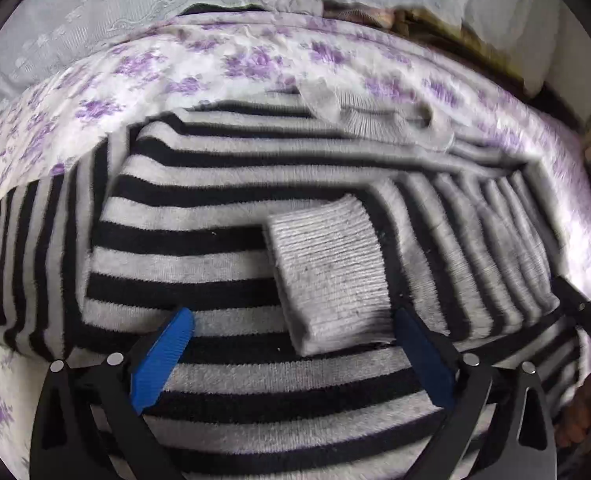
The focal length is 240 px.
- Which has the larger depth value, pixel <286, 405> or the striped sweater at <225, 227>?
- The striped sweater at <225, 227>.
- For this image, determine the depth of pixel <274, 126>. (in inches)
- 6.3 in.
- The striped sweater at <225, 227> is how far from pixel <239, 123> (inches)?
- 3.5 in.
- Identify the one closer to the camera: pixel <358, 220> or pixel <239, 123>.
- Pixel <358, 220>.
